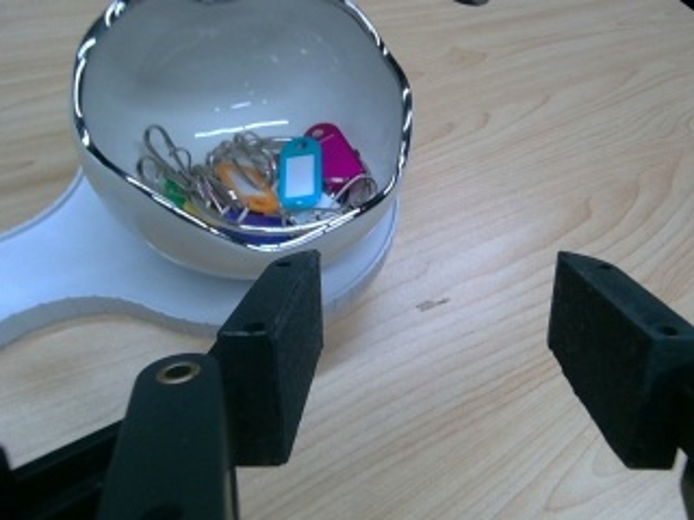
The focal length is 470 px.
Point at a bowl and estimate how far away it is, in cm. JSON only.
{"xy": [211, 74], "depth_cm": 22.6}
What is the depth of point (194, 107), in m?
0.229
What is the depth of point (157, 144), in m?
0.217
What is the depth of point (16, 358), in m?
0.200
